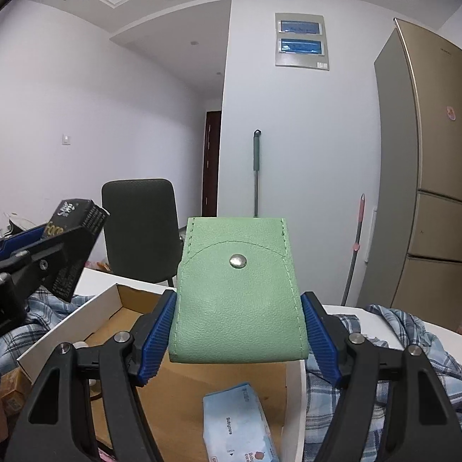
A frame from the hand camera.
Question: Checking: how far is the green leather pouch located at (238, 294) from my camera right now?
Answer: about 11.4 cm

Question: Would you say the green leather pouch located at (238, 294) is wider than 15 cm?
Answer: no

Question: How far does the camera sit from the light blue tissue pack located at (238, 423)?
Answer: about 11.2 cm

